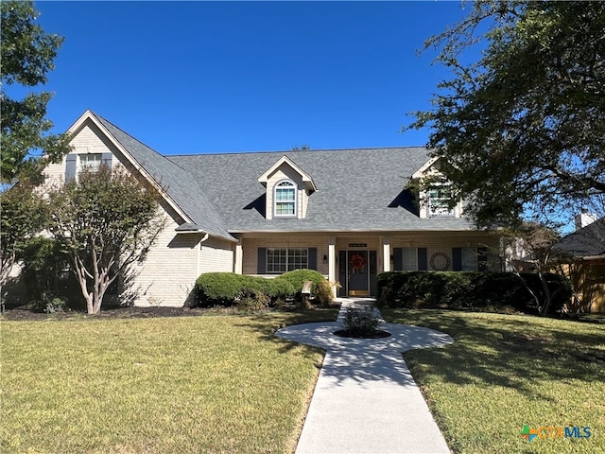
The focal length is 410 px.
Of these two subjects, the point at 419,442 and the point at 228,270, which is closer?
the point at 419,442

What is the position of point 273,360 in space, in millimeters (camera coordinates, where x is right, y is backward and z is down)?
(-486, -6836, 2256)

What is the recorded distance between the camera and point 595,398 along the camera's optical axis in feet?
16.8

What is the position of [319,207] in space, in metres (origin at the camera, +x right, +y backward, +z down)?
(0.84, -19.50, -0.93)

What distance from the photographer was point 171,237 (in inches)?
611

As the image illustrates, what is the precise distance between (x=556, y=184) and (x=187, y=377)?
967 centimetres

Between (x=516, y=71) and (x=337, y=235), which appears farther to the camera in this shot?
(x=337, y=235)

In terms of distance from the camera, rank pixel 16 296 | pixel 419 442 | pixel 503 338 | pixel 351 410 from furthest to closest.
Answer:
pixel 16 296 > pixel 503 338 > pixel 351 410 > pixel 419 442

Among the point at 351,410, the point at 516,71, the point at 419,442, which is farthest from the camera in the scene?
the point at 516,71

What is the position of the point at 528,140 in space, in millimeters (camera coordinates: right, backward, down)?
(4909, -8789, -1876)

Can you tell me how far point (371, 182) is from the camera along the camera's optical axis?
20719mm

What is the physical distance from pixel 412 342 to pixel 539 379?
2.94m

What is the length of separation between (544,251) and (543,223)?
1.26 m

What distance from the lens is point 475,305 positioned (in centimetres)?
1569

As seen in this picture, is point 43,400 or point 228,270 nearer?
point 43,400

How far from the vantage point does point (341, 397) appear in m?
5.14

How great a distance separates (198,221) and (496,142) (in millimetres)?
10767

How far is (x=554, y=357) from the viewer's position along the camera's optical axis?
24.9ft

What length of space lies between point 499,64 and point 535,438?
621 cm

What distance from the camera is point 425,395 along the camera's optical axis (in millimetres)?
5195

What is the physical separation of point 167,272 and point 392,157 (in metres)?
13.4

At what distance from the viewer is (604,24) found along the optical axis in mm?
5895

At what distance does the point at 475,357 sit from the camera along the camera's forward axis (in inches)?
286
